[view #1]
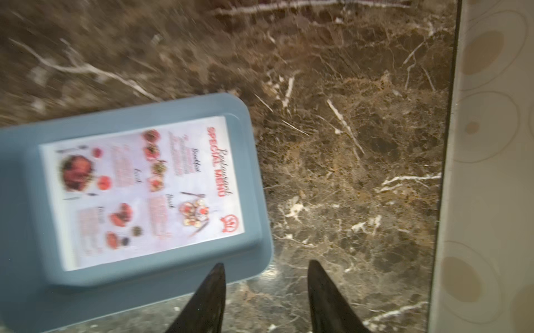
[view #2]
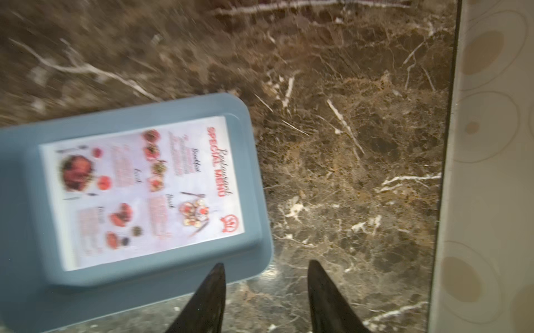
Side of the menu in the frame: left.
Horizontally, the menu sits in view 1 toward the left.
